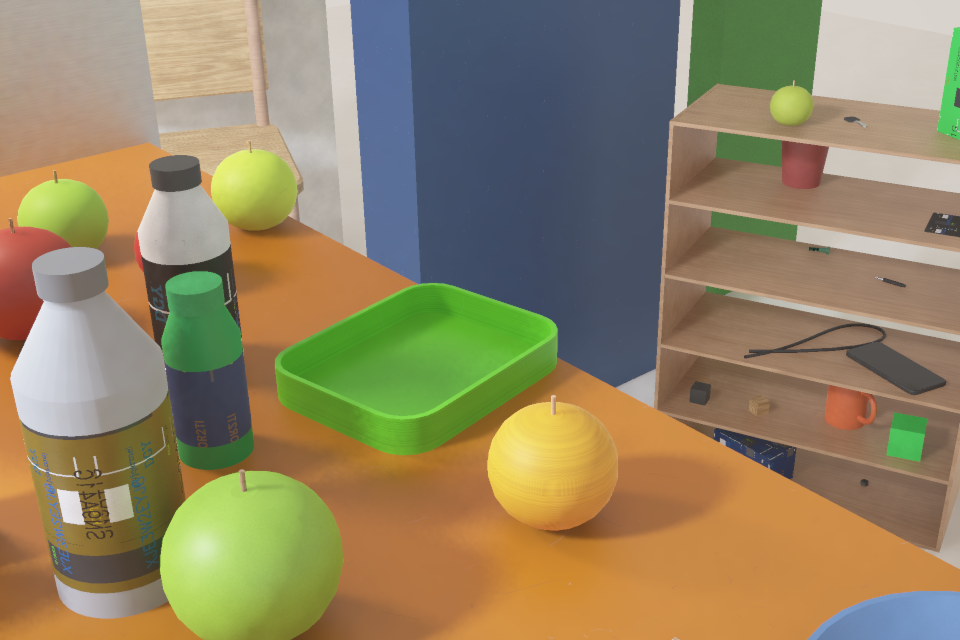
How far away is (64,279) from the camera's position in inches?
19.89

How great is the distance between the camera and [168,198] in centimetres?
72.3

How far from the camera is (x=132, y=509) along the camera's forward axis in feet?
1.781

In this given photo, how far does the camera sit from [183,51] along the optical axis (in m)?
2.514

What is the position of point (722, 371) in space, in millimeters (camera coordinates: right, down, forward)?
(458, 97, 2263)

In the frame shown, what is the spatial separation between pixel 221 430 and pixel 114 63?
61.2 centimetres

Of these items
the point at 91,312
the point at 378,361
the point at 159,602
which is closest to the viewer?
the point at 91,312

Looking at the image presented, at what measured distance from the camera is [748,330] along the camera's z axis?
2.122 metres

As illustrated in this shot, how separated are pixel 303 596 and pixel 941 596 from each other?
28.2 centimetres

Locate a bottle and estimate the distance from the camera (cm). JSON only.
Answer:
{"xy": [97, 439], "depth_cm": 52.1}

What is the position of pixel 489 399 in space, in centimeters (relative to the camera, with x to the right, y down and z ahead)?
(0.6, 4.8, 72.0)

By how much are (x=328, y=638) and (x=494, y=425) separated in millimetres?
198

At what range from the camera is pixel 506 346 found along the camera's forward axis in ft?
2.605

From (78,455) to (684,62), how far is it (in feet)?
14.815

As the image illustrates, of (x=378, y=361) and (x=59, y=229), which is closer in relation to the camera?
(x=378, y=361)

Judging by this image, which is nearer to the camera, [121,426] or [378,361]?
[121,426]

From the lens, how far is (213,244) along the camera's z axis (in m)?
0.733

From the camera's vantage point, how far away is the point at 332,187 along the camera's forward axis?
3085 millimetres
